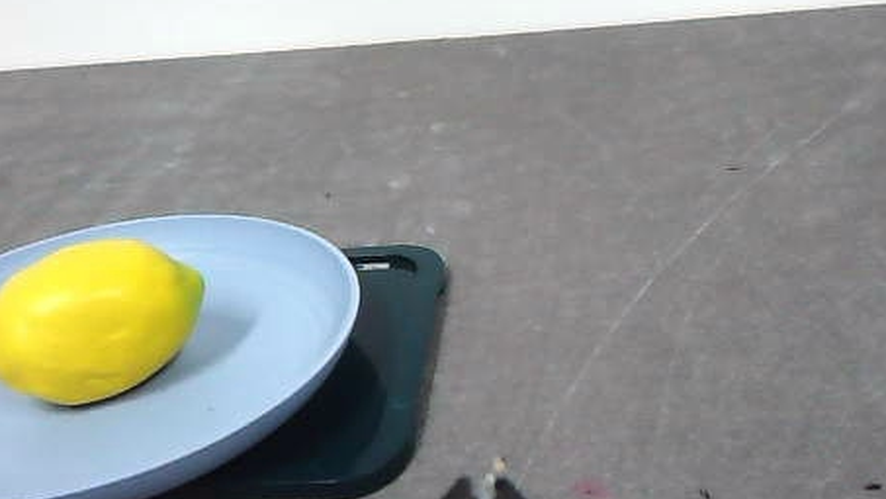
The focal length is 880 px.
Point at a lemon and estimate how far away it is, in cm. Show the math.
Position in the image: (98, 314)
Opposite edges: (91, 241), (91, 402)
Apparent span = 402 - 241 = 161 px
Real span ≈ 6.0 cm
Depth = focal length · real span / apparent span = 880 · 6.0 / 161 = 32.8 cm
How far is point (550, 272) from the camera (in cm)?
40.9
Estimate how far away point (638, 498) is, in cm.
28.7
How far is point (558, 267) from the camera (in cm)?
41.2
